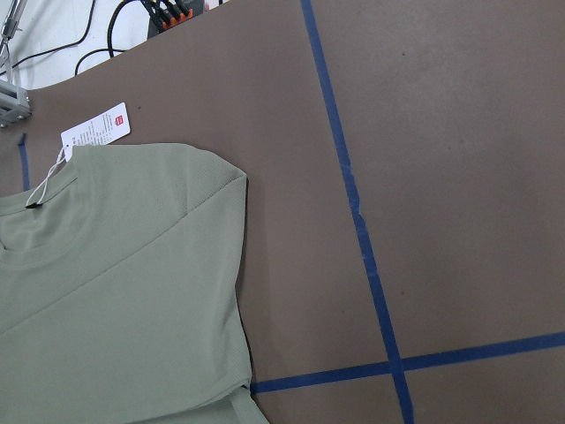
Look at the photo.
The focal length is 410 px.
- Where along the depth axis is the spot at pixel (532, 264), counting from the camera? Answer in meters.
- Maybe 0.318 m.
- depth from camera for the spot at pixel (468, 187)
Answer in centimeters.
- It's about 34.2 cm away.
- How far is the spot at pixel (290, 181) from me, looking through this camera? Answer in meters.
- 0.397 m from the camera.
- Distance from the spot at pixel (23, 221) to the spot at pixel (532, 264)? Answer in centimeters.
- I'd say 55.9 cm.
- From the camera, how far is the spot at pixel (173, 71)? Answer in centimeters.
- It's about 46.4 cm away.
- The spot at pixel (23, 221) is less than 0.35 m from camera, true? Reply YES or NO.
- NO.
